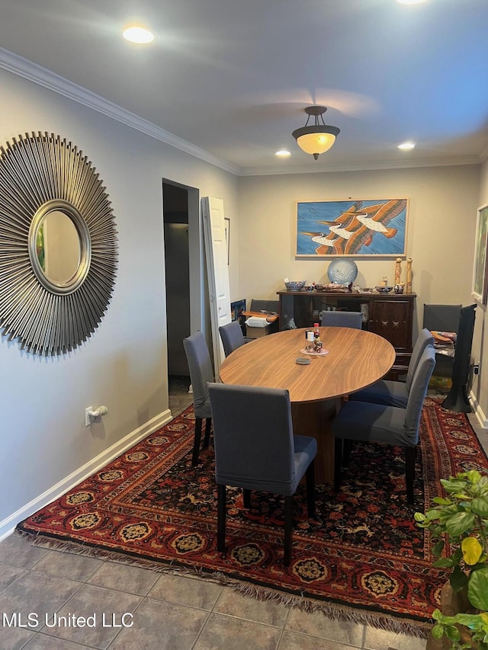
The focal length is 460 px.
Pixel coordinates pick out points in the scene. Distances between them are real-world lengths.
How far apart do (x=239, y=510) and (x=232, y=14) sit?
2467mm

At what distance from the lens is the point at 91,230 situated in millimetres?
2979

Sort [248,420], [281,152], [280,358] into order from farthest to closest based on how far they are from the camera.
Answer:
[281,152]
[280,358]
[248,420]

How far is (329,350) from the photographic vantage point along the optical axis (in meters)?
3.36

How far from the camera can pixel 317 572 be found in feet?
6.95

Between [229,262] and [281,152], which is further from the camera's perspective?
[229,262]

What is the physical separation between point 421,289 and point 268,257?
1.85m

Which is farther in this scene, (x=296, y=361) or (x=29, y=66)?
(x=296, y=361)

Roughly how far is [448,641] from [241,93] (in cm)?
286

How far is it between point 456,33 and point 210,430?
114 inches

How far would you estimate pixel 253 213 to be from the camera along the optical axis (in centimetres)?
571

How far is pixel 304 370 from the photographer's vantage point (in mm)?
2797

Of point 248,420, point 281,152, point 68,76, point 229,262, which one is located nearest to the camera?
point 248,420

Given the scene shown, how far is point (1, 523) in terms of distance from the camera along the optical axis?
2406 mm

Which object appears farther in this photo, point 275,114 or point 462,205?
point 462,205

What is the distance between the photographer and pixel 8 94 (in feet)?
7.63

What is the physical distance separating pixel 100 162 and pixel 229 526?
2430 millimetres

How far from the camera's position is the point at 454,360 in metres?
4.32

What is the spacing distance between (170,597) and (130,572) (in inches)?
10.4

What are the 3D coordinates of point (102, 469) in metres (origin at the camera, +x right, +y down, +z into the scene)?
(-0.97, 1.00, 3.15)

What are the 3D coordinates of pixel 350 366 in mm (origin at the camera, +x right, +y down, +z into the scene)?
(672, 265, 2893)

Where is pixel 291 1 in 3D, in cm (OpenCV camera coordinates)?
(19, -126, 178)

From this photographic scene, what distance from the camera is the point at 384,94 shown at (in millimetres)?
2896
